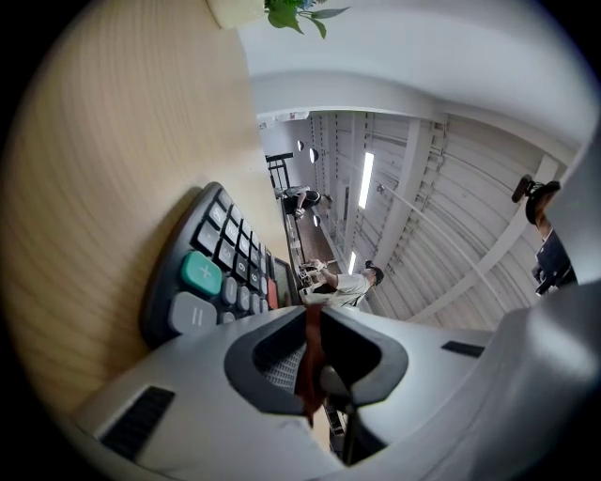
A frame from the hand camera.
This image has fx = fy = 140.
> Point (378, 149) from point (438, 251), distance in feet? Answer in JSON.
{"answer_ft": 8.1}
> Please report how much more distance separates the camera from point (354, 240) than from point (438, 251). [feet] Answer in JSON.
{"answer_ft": 9.3}
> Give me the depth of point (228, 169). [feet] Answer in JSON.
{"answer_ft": 0.5}
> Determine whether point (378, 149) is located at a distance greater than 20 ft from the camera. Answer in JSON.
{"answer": false}
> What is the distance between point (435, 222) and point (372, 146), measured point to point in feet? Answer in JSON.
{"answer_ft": 7.5}
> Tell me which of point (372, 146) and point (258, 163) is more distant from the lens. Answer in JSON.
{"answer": "point (372, 146)"}
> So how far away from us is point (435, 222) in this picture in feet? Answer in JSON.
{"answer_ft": 6.2}
